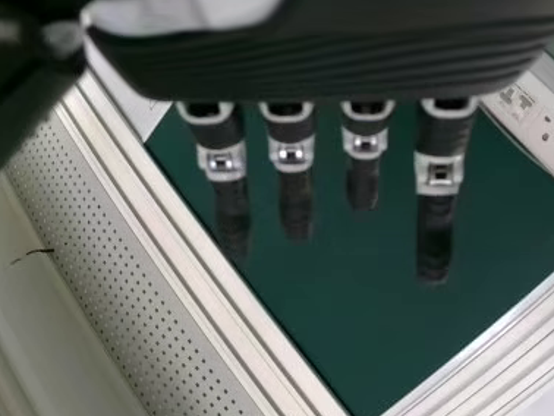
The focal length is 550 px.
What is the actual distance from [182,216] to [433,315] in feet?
1.353

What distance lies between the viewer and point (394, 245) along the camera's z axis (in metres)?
0.704

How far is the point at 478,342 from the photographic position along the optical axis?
25.73 inches

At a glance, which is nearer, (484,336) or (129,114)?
(484,336)

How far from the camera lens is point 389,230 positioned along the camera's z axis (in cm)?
70.8

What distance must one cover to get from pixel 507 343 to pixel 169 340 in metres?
0.530

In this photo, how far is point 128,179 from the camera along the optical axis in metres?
0.908

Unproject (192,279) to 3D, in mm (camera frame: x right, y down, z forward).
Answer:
(-133, 110, 851)

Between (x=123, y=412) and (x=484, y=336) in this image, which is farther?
(x=123, y=412)

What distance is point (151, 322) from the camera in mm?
896

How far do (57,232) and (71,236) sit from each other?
0.038 metres

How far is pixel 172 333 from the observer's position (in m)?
0.876

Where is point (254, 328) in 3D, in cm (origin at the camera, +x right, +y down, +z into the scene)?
(-3.5, 17.9, 80.1)

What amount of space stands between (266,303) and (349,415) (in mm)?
203

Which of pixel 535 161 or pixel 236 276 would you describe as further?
pixel 236 276

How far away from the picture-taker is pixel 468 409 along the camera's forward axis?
2.172ft

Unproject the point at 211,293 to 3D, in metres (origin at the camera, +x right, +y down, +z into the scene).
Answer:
(-0.102, 0.131, 0.836)

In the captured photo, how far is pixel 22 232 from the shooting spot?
99.5cm

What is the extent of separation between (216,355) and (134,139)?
377mm

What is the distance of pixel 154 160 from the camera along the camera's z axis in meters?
0.891

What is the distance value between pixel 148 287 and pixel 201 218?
0.155 meters
